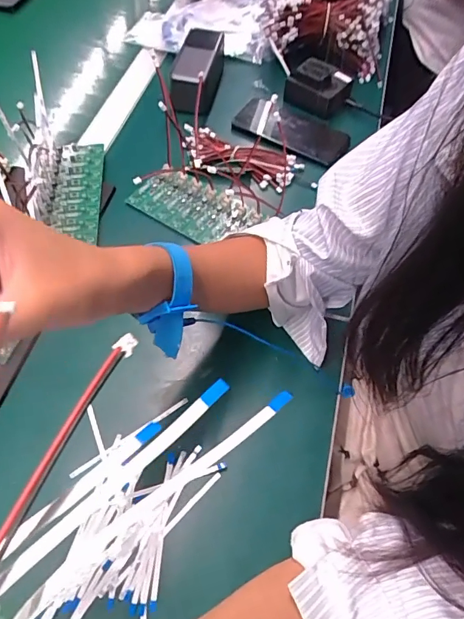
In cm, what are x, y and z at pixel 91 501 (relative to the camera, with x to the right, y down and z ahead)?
(-11.7, 16.0, 35.4)

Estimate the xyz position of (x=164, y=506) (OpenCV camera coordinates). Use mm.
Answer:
(-56, 165, 355)

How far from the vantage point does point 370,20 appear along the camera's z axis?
0.660 meters

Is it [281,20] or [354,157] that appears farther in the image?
[281,20]

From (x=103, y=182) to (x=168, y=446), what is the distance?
327 millimetres

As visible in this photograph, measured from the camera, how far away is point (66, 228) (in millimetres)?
497

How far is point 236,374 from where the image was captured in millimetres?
423

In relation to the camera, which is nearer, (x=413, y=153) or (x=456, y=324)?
(x=456, y=324)

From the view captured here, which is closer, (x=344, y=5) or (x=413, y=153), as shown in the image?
(x=413, y=153)

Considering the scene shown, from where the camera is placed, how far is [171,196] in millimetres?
537

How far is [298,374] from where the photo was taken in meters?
0.426

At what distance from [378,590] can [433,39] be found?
3.690 feet

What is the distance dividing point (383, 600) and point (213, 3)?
0.869m

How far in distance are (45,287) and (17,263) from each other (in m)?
0.015

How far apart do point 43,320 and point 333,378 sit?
0.297 meters

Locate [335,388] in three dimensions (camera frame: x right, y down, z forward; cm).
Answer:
(10.0, 7.7, 42.0)

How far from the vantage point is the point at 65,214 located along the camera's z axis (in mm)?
505

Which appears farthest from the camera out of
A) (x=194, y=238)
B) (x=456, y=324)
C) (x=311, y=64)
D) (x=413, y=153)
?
(x=311, y=64)

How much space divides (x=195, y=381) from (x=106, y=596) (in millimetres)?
189

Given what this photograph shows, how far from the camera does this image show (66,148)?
561 millimetres

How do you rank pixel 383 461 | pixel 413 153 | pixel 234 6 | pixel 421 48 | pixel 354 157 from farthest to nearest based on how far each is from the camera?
pixel 421 48 > pixel 234 6 > pixel 383 461 > pixel 354 157 > pixel 413 153

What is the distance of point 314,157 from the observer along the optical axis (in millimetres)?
585

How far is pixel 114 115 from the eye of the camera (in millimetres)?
641
